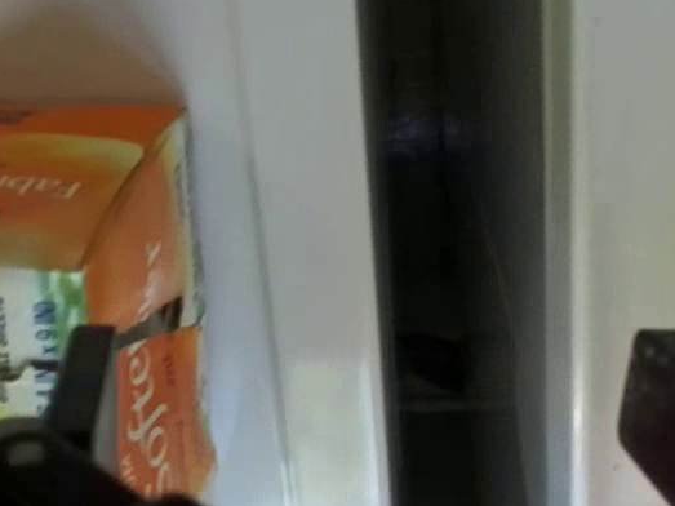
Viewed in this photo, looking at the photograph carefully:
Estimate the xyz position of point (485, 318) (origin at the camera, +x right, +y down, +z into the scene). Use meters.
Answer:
(0.059, 0.027, 0.401)

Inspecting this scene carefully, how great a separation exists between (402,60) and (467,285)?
0.100m

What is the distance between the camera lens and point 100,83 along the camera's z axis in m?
0.310

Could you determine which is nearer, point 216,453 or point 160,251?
point 160,251

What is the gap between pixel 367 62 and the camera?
312 millimetres

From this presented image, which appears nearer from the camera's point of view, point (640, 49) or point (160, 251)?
point (160, 251)

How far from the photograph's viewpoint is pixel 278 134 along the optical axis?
31.4cm

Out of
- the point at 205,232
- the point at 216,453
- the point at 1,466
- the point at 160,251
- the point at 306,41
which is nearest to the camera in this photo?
the point at 1,466

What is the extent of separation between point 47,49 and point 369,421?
0.177 meters

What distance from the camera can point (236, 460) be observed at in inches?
14.55

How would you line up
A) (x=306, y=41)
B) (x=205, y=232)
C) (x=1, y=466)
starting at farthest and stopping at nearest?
(x=205, y=232) > (x=306, y=41) > (x=1, y=466)

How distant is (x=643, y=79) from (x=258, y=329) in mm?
150

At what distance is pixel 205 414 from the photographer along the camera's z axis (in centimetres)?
34.3

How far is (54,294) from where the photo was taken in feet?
0.649

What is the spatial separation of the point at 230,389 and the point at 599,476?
0.456 feet

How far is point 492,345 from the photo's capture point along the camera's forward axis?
40.0 centimetres

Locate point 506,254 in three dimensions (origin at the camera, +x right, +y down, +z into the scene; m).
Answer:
(0.063, 0.001, 0.376)

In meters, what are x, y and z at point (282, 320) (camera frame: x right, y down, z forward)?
(-0.021, 0.025, 0.343)

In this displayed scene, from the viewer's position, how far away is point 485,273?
0.392 meters

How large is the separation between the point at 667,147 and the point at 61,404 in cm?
24.5

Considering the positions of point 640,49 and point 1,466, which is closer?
point 1,466

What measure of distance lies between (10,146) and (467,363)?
234 millimetres

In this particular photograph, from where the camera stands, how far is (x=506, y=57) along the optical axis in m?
0.342
